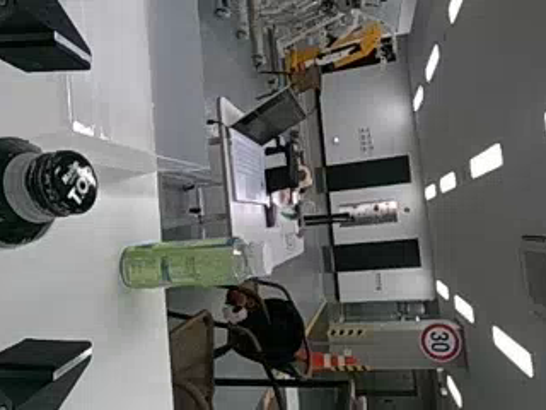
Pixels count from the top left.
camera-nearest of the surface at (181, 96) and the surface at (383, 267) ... the surface at (181, 96)
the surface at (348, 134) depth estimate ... 7.5 m
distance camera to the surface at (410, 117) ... 7.4 m
